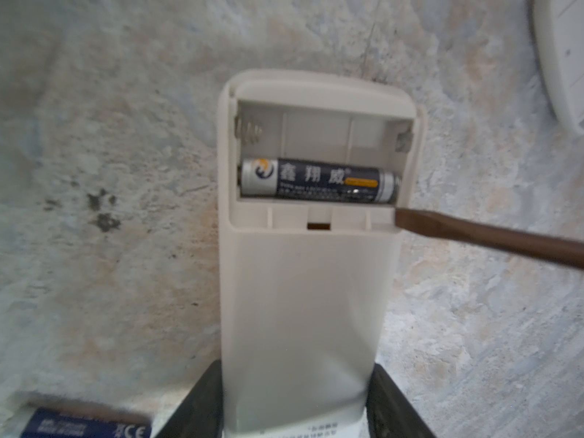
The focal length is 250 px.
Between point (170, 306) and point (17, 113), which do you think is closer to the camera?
point (17, 113)

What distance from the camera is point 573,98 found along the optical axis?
0.303 feet

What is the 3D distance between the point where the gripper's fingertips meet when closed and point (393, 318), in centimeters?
5.1

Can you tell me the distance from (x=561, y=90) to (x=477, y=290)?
77 mm

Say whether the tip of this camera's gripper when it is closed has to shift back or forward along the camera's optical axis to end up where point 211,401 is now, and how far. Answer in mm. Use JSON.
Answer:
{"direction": "back", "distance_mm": 20}

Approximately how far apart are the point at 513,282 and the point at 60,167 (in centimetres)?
18.0

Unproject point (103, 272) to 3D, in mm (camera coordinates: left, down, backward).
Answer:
(58, 15, -73)

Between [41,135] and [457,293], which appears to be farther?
[457,293]

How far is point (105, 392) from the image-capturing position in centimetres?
8.4

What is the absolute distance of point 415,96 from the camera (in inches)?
3.21

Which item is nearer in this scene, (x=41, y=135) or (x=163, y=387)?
(x=41, y=135)

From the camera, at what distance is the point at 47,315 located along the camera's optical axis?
0.073 metres

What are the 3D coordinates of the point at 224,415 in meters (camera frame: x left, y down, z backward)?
(0.022, 0.059, -0.075)

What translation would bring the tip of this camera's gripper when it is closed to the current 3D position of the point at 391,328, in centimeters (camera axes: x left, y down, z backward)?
(-4.7, -1.0, -1.7)

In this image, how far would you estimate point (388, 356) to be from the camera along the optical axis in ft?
0.368

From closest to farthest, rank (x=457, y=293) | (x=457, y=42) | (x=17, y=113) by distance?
(x=17, y=113), (x=457, y=42), (x=457, y=293)

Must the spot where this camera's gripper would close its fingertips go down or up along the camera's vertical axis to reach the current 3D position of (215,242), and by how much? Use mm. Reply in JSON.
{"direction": "up", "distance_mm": 49}

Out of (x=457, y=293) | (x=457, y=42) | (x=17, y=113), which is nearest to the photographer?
(x=17, y=113)

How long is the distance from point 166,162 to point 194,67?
0.025 metres

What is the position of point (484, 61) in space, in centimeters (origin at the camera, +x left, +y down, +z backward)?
(-6.2, -4.8, -8.3)

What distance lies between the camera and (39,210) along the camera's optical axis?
6.5 cm

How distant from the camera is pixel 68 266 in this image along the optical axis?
7.1 cm

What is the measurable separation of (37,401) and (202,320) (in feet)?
0.200

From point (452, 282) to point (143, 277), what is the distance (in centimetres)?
12.3

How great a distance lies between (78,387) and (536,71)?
0.619 ft

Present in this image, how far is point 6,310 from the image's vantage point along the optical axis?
2.74 inches

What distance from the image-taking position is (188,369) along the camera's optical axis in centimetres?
8.9
